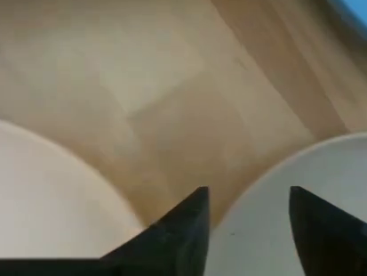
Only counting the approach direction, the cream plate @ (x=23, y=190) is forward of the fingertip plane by 0.012 metres.
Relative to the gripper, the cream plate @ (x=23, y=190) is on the left.
